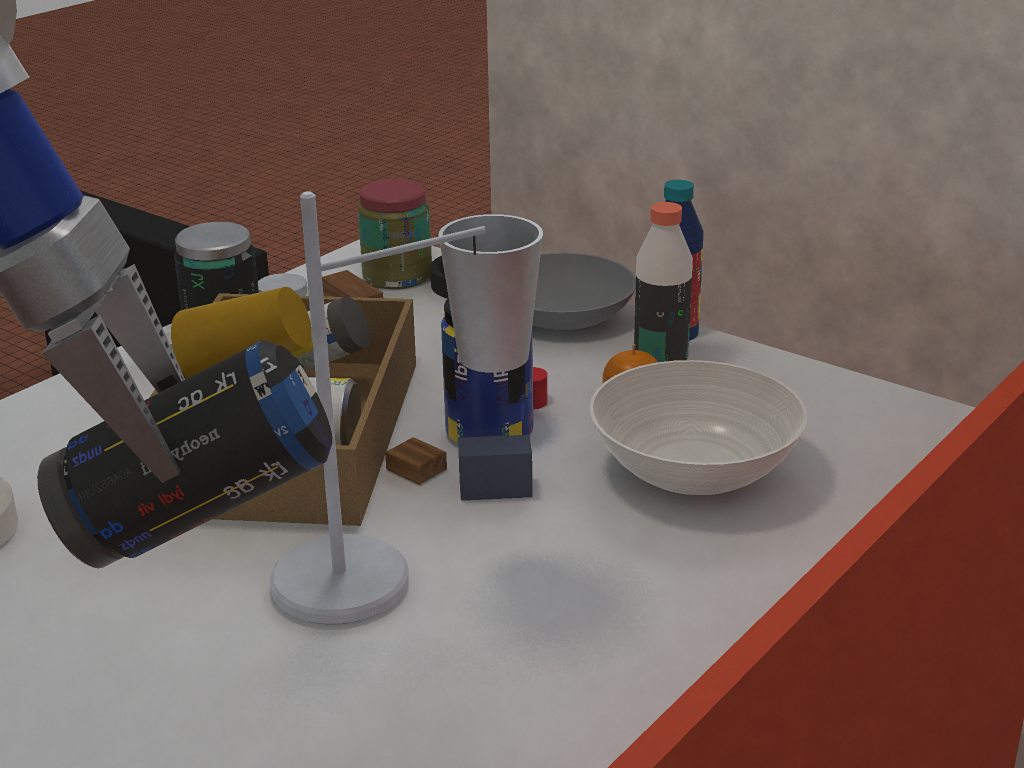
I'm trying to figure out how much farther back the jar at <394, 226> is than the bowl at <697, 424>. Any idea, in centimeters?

Around 27cm

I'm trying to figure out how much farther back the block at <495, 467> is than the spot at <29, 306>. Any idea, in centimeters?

Around 60cm

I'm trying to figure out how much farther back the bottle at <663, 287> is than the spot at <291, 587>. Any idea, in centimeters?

Around 28cm

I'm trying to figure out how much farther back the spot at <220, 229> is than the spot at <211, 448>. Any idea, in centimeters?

Around 83cm

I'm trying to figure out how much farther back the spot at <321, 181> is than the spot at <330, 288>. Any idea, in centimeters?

Around 264cm

